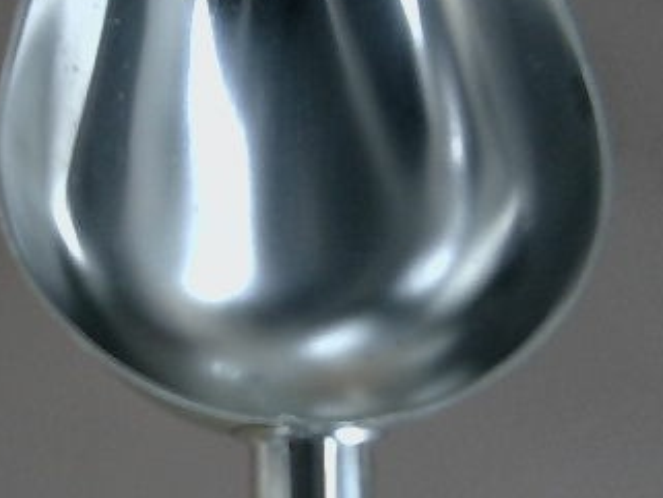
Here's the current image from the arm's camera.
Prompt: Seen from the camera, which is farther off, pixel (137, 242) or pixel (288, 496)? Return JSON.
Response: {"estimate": "pixel (137, 242)"}

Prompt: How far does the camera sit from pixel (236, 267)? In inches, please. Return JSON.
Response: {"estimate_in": 5.4}

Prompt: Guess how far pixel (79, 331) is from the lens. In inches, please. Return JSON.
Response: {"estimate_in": 5.3}

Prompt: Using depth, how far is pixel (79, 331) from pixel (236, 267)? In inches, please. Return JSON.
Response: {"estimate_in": 1.0}

